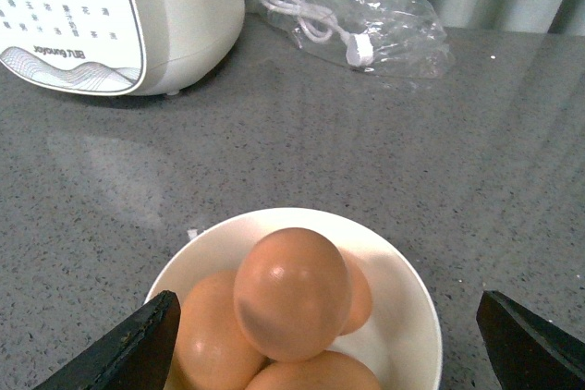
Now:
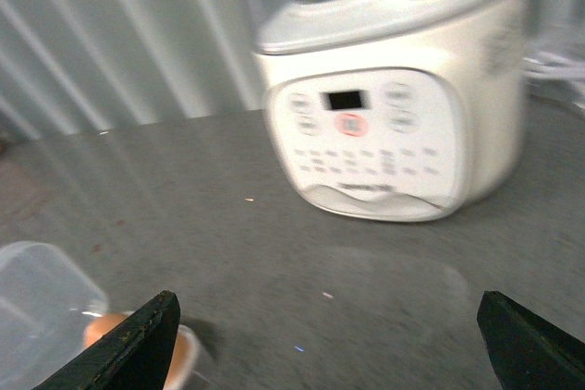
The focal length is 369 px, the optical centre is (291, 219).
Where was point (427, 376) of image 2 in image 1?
[67, 218]
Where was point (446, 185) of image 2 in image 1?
[133, 56]
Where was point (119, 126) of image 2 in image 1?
out of view
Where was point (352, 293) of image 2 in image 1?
[29, 157]
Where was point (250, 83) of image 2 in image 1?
out of view
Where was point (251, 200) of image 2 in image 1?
out of view
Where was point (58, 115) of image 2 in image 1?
out of view
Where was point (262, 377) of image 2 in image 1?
out of view
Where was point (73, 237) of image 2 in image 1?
out of view
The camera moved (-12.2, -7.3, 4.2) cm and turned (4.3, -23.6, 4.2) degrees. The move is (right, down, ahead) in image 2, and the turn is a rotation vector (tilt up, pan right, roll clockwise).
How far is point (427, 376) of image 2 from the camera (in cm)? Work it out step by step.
Same point in image 1: (67, 218)
Lens distortion: small
Without the rotation = (67, 218) rotated by (-4.3, 23.6, -4.2) degrees = (242, 253)
Parallax in x = 242 - 427 = -185 px
Pixels from centre = 242 - 291 = -49 px
Depth = (focal length × move right - pixels from centre × move ahead) / parallax = (369 × (-12.2) - (-49) × 4.2) / (-185) = (-4501.8 - (-205.8)) / (-185) = -4296 / (-185) = 23.2 cm
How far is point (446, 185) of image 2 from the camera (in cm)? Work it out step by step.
Same point in image 1: (133, 56)
Lens distortion: small
Without the rotation = (133, 56) rotated by (-4.3, 23.6, -4.2) degrees = (287, 106)
Parallax in x = 287 - 446 = -159 px
Pixels from centre = 287 - 291 = -4 px
Depth = (focal length × move right - pixels from centre × move ahead) / parallax = (369 × (-12.2) - (-4) × 4.2) / (-159) = (-4501.8 - (-16.8)) / (-159) = -4485 / (-159) = 28.2 cm
